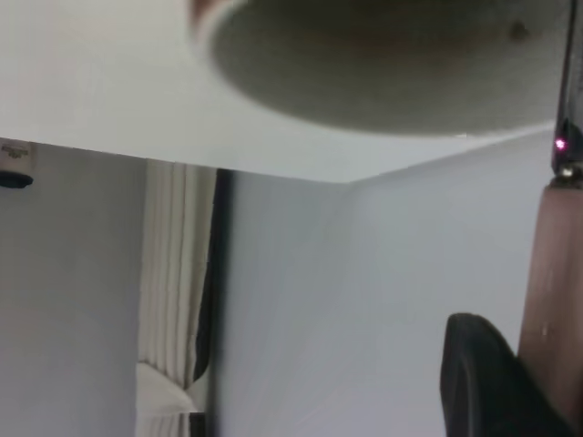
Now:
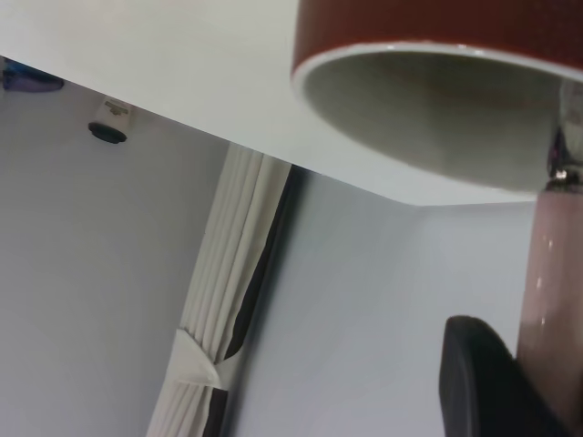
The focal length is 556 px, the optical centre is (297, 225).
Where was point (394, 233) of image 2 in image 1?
[335, 214]
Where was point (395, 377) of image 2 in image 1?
[370, 355]
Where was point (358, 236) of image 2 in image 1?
[300, 225]
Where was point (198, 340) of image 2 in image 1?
[161, 369]
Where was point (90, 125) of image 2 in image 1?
out of view
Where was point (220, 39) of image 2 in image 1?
[113, 49]
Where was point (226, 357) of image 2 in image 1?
[195, 379]
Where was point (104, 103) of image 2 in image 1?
[1, 148]
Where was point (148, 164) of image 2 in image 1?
[64, 202]
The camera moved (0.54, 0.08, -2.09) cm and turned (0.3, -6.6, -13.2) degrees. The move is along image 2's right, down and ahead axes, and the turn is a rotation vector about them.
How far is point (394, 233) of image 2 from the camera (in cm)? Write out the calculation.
In image 1: (335, 214)
Lens distortion: small
Without the rotation = (335, 214) rotated by (-0.3, 6.6, 13.2) degrees = (401, 233)
Shift in x = 401 - 394 = 7 px, too small to triangulate
Depth: about 80.2 cm
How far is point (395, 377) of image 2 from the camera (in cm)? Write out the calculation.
In image 1: (370, 355)
Lens distortion: small
Without the rotation = (370, 355) rotated by (-0.3, 6.6, 13.2) degrees = (403, 381)
Shift in x = 403 - 395 = 8 px, too small to triangulate
Depth: about 70.1 cm
